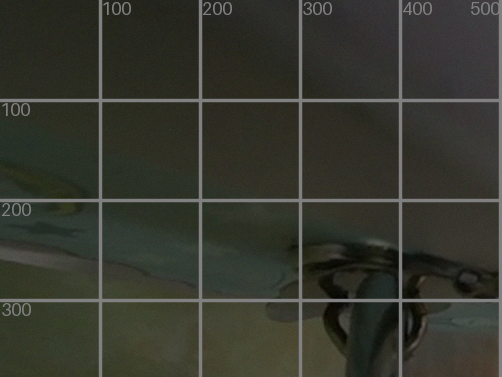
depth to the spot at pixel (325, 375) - 0.187 metres
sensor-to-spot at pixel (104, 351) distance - 0.127 metres
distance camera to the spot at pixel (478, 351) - 0.292 metres
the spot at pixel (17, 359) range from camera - 0.113 metres
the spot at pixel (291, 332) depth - 0.174 metres
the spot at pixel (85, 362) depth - 0.123 metres
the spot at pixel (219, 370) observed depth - 0.152 metres
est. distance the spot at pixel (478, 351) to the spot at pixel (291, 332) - 0.148 metres
